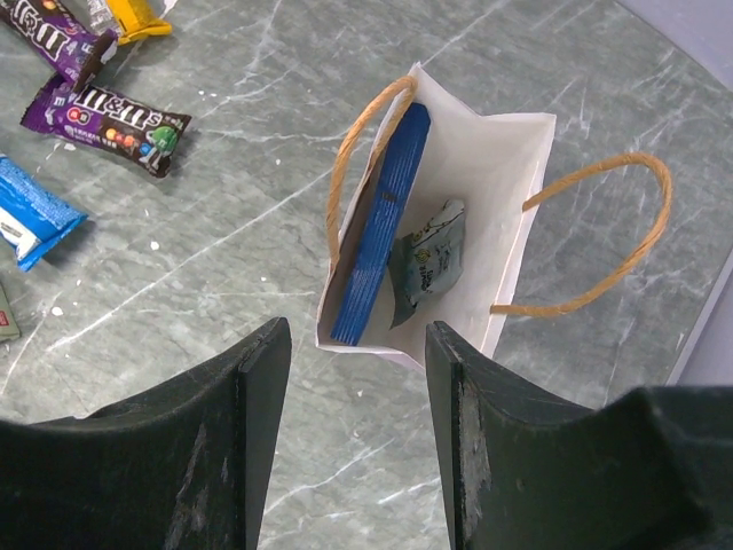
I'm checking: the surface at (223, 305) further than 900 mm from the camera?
No
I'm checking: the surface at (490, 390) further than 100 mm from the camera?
No
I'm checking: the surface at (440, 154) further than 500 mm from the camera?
No
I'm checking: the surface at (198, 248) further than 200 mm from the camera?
Yes
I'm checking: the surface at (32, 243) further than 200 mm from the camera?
Yes
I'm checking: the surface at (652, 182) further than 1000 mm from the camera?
No
